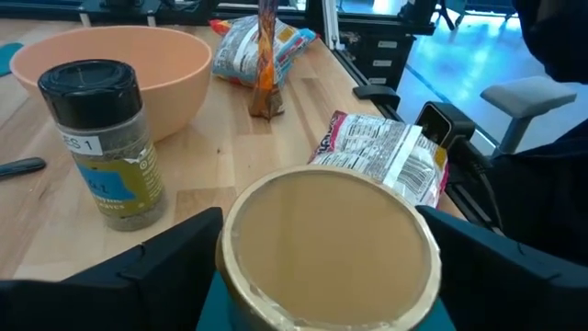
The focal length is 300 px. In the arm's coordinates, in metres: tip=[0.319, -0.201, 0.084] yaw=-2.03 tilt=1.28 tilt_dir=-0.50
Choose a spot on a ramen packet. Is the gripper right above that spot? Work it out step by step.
Ramen packet: at (378, 146)
Going straight down, the gripper lands at: (323, 220)
Error right in the picture ≈ 0.058 m
Error up in the picture ≈ 0.117 m
Picture right, in the arm's axes = (cos(yaw), sin(yaw)) = (cos(-2.03), sin(-2.03)) = (-0.443, -0.896)
Picture up, in the arm's axes = (-sin(yaw), cos(yaw)) = (0.896, -0.443)
Move = error right × picture right + error up × picture up = 0.058 × (-0.443, -0.896) + 0.117 × (0.896, -0.443) = (0.079, -0.104) m
Goal = tip + move = (0.319, -0.201) + (0.079, -0.104) = (0.398, -0.305) m
Distance to move = √(0.079² + (-0.104)²) = 0.131 m
Lined up (within 0.02 m)? 0.131 ≥ 0.02, so no
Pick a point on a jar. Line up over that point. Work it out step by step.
Jar: at (88, 87)
Going straight down, the gripper lands at: (323, 220)
Error right in the picture ≈ -0.114 m
Error up in the picture ≈ 0.064 m
Picture right, in the arm's axes = (cos(yaw), sin(yaw)) = (cos(-2.03), sin(-2.03)) = (-0.443, -0.896)
Picture up, in the arm's axes = (-sin(yaw), cos(yaw)) = (0.896, -0.443)
Move = error right × picture right + error up × picture up = -0.114 × (-0.443, -0.896) + 0.064 × (0.896, -0.443) = (0.108, 0.074) m
Goal = tip + move = (0.319, -0.201) + (0.108, 0.074) = (0.427, -0.127) m
Distance to move = √(0.108² + 0.074²) = 0.131 m
Lined up to begin with (within 0.02 m)? 0.131 ≥ 0.02, so no
